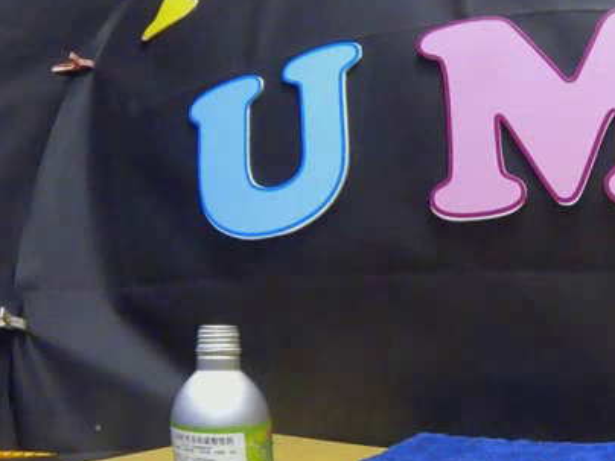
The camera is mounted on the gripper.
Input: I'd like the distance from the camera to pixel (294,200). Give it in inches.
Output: approximately 29.8 inches
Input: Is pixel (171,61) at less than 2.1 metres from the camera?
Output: yep
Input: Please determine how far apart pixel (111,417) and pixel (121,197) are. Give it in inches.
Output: approximately 21.8 inches
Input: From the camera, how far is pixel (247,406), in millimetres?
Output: approximately 250 millimetres
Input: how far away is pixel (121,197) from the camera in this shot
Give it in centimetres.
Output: approximately 108.9 centimetres
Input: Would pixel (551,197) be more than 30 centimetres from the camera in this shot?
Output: yep
